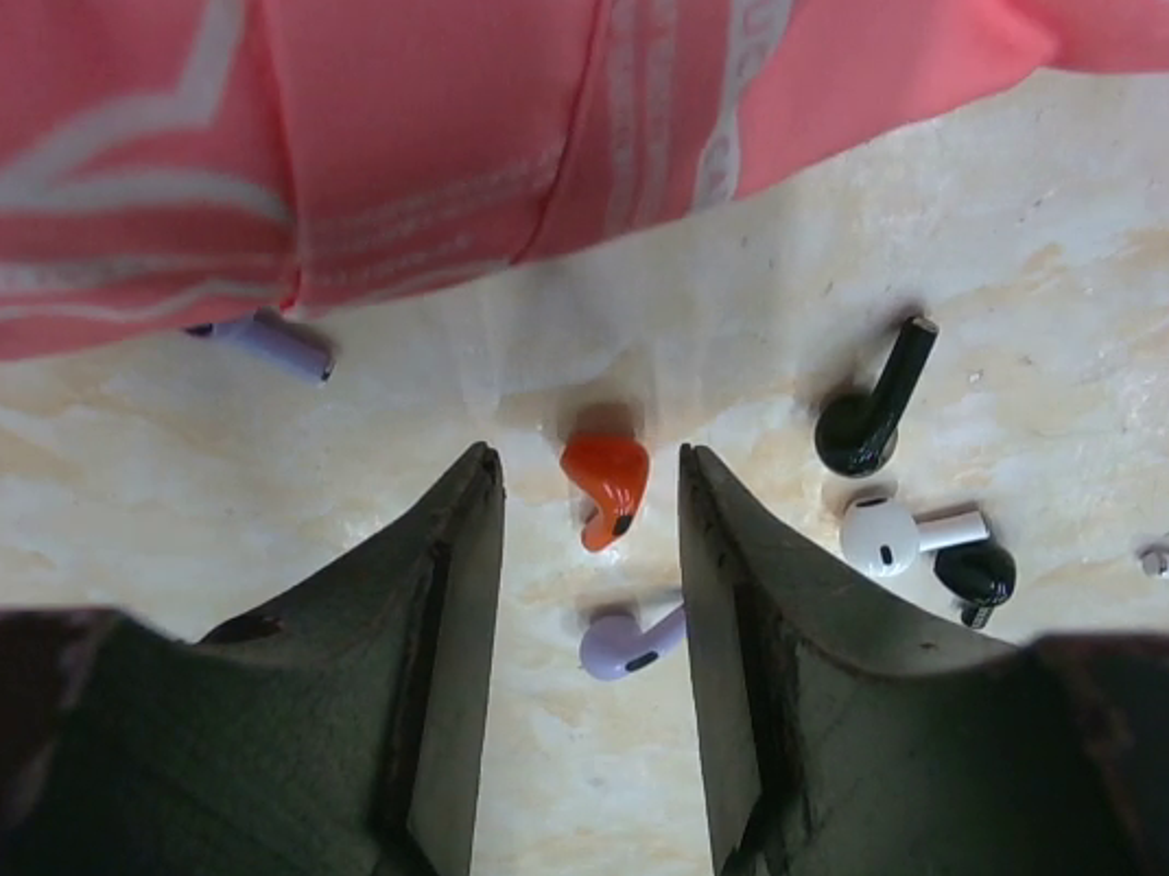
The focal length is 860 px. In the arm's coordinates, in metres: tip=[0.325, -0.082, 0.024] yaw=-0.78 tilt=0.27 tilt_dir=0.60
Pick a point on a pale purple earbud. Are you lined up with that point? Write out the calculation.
Pale purple earbud: at (617, 647)
Where the gripper would land: (592, 450)
Offset right in the picture ≈ 0.005 m
Offset up in the picture ≈ -0.059 m
Picture right, in the arm's axes = (cos(yaw), sin(yaw)) = (cos(-0.78), sin(-0.78)) = (0.711, -0.703)
Picture up, in the arm's axes = (-sin(yaw), cos(yaw)) = (0.703, 0.711)
Move = offset right · picture right + offset up · picture up = 0.005 · (0.711, -0.703) + (-0.059) · (0.703, 0.711) = (-0.038, -0.045) m
Target = tip + move = (0.325, -0.082) + (-0.038, -0.045) = (0.287, -0.127) m
Length of the move = √((-0.038)² + (-0.045)²) = 0.059 m
Lined up (within 0.02 m)? 0.059 ≥ 0.02, so no
